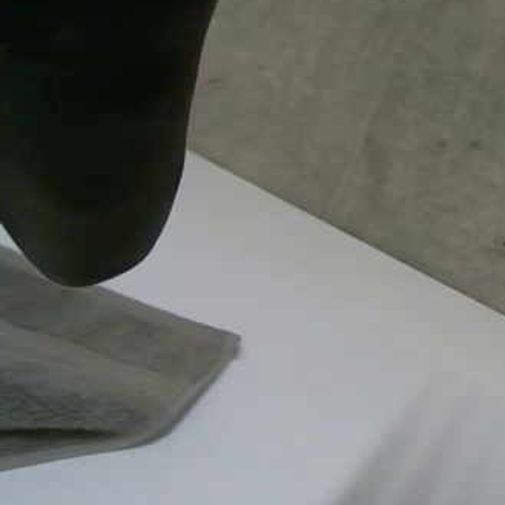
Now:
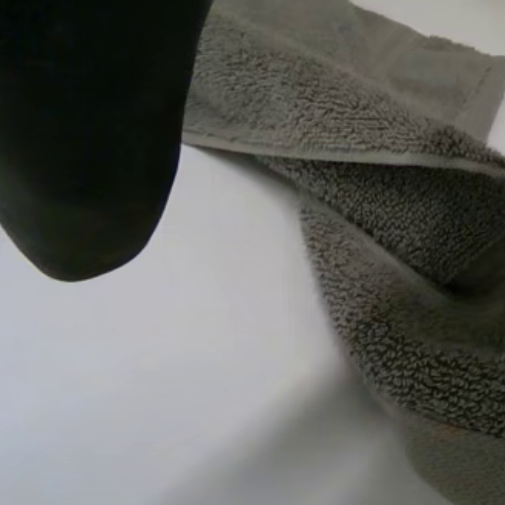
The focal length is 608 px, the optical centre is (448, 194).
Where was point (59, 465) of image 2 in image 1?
out of view
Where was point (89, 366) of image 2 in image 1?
out of view
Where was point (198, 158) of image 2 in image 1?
out of view
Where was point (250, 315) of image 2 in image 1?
out of view
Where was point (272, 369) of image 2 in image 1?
out of view
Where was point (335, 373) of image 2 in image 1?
out of view
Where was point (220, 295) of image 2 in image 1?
out of view
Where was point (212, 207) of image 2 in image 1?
out of view
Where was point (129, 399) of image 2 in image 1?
out of view
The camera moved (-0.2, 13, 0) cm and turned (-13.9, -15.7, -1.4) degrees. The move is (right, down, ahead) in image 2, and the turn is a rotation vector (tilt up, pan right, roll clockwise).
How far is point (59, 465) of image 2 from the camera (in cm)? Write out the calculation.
Match in image 1: out of view, so can't triangulate
Depth by eye ≈ 15.9 cm
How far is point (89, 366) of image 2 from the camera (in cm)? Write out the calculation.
Match in image 1: out of view, so can't triangulate
Depth by eye ≈ 18.2 cm
